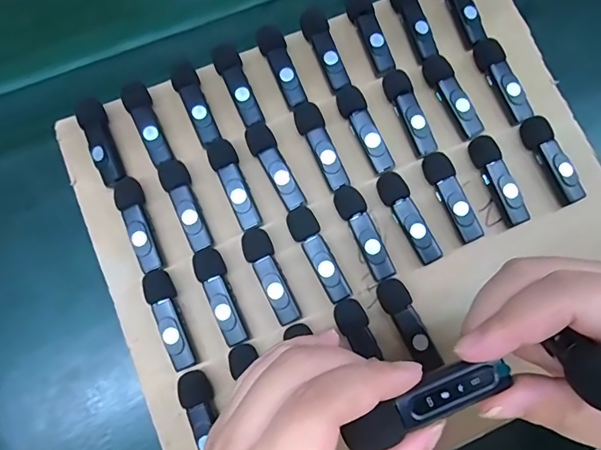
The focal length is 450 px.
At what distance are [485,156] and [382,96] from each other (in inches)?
3.31

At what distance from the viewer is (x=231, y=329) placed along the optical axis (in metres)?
0.280

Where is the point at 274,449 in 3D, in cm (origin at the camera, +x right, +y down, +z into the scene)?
(-0.8, 7.0, 13.8)

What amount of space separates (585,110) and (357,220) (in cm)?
21.5

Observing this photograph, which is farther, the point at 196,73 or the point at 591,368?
the point at 196,73

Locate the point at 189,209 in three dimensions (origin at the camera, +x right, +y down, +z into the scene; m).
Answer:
(-0.073, -0.010, 0.295)

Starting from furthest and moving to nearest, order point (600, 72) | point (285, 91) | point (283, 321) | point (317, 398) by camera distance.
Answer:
point (600, 72), point (285, 91), point (283, 321), point (317, 398)

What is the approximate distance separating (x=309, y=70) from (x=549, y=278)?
0.233m

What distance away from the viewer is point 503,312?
162 mm

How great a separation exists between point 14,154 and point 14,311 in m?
0.117

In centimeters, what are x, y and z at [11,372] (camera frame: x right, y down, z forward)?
(-20.1, 10.2, 31.4)

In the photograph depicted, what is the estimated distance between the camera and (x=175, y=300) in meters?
0.288

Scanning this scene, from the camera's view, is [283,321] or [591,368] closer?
[591,368]

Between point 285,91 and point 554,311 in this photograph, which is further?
point 285,91

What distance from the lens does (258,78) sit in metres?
0.323

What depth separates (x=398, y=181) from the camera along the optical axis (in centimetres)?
30.0

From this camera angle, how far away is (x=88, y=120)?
310mm

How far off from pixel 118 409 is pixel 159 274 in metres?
0.101

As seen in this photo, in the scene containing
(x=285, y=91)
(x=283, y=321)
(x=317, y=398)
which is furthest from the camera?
(x=285, y=91)

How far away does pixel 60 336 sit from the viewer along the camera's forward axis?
1.048 ft

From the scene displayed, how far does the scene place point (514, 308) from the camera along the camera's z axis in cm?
15.9

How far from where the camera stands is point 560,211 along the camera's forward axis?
0.305 metres

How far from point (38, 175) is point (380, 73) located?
0.869 feet
